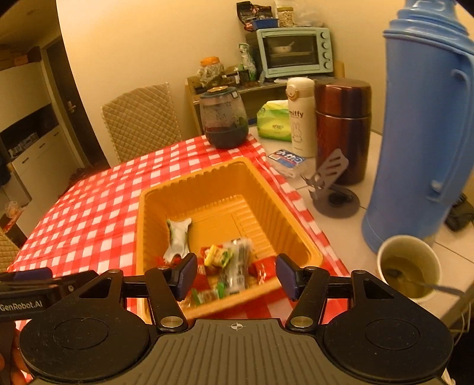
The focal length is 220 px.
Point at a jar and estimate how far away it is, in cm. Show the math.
Position in the image: (224, 118)
Edges: (201, 122), (246, 113)
Span in the image = √((246 - 201)² + (122 - 113)²) = 46 px
True span ≈ 12.2 cm
Distance = focal length · true span / span in the image = 220 · 12.2 / 46 = 58.3 cm
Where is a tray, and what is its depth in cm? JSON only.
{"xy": [166, 189], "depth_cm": 39.2}
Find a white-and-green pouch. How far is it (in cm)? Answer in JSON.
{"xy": [177, 237], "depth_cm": 33.8}
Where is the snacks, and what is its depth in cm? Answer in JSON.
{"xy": [225, 259], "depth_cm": 28.0}
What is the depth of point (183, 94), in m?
1.27
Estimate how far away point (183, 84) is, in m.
1.24
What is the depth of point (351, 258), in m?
0.28
